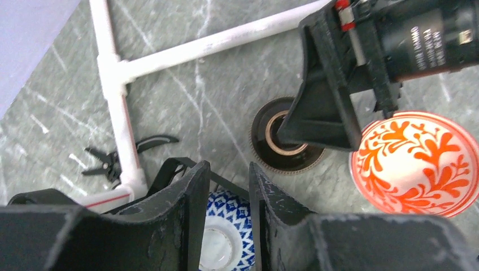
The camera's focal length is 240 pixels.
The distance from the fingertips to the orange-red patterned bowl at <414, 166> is 256 mm.
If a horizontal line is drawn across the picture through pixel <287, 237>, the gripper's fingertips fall above it.
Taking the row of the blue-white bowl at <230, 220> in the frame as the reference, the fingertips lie above it.
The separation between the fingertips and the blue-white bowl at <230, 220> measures 154 mm.
